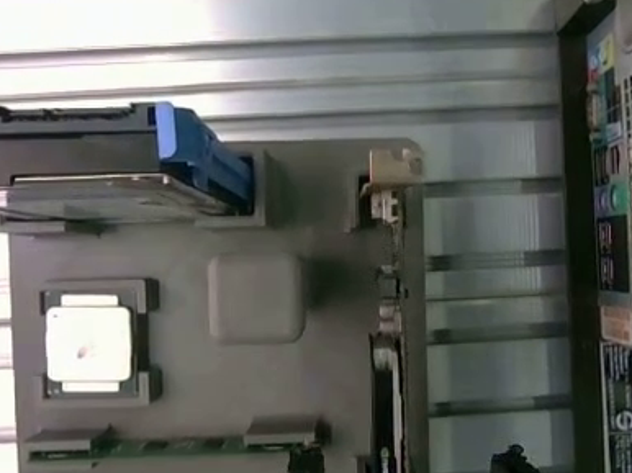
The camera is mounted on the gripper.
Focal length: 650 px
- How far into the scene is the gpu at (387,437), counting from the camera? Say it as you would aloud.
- Twenty-six centimetres.
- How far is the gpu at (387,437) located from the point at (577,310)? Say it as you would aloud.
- Thirteen centimetres.
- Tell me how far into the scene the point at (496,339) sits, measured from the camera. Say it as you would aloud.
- Thirty-four centimetres.
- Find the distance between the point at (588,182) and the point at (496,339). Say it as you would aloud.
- Ten centimetres.
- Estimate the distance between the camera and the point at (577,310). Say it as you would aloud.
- Thirty-two centimetres.
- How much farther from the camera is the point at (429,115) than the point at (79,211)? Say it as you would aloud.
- Six centimetres.
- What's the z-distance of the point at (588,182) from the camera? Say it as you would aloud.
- Thirty-two centimetres.
